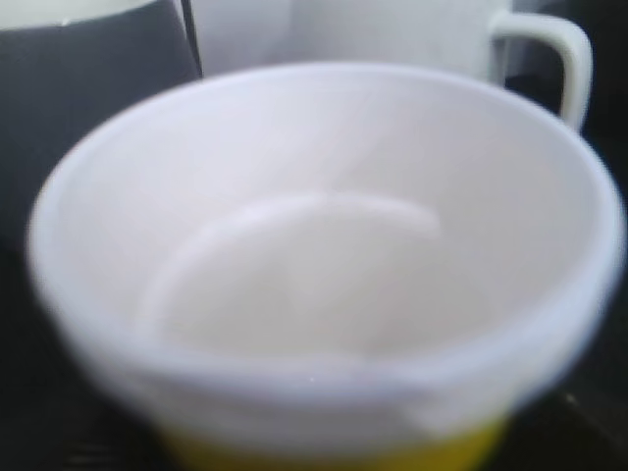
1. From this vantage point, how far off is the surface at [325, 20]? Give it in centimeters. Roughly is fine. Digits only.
17
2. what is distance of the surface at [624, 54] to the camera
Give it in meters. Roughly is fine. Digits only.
0.23
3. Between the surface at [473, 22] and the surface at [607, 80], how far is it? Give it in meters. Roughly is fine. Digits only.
0.12
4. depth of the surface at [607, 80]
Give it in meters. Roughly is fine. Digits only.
0.24
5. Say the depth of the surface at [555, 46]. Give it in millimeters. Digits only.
155
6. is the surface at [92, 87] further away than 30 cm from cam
no
